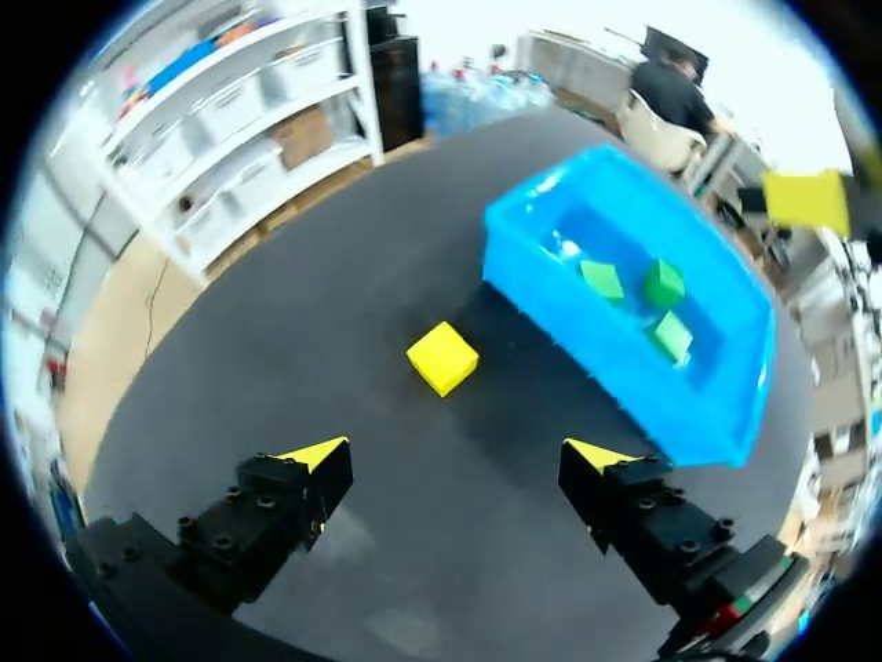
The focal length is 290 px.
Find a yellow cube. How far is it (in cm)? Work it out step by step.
Position in the image: (441, 359)
Edge pixels: (423, 377), (462, 338)
Span in pixels = √((462 − 423)² + (377 − 338)²) = 55 px
Actual span ≈ 3.2 cm
Distance from the camera = focal length × actual span ÷ span in pixels = 290 × 3.2 ÷ 55 = 16.9 cm
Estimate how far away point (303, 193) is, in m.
1.244
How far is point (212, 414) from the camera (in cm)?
17.5
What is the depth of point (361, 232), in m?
0.242
